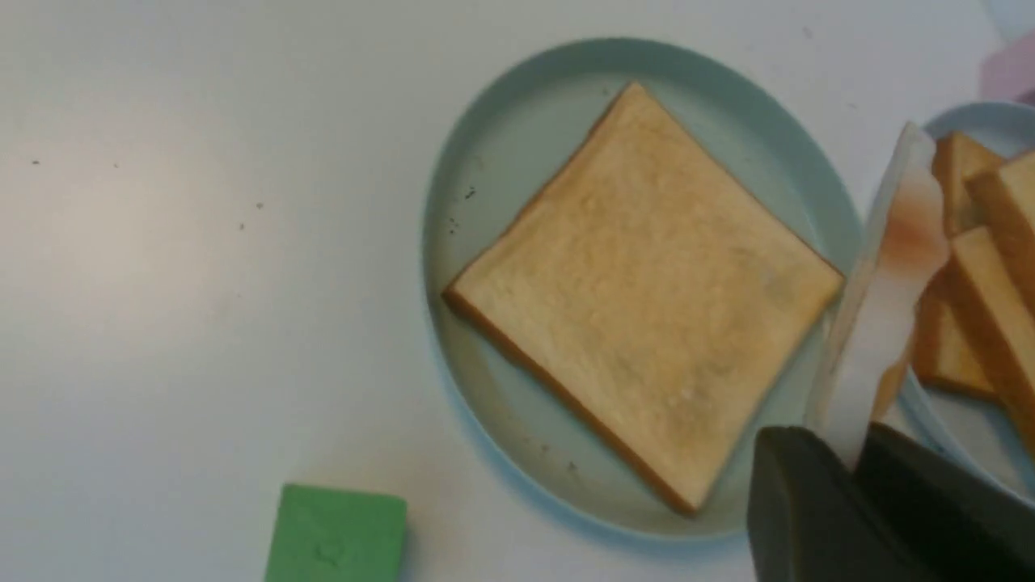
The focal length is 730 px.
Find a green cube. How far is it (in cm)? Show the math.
Location: (340, 532)
Opposite edges: (274, 532), (402, 547)
Size in pixels = √((402 − 274)² + (547 − 532)²) = 129 px
Real size ≈ 3.4 cm
Depth = focal length × real size / size in pixels = 730 × 3.4 / 129 = 19.2 cm
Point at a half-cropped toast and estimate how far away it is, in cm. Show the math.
Location: (648, 292)
Opposite edges: (540, 191), (764, 393)
Size in pixels = √((764 − 540)² + (393 − 191)²) = 302 px
Real size ≈ 11.0 cm
Depth = focal length × real size / size in pixels = 730 × 11.0 / 302 = 26.6 cm
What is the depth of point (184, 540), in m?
0.219
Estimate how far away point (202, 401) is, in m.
0.230
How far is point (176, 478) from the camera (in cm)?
22.2
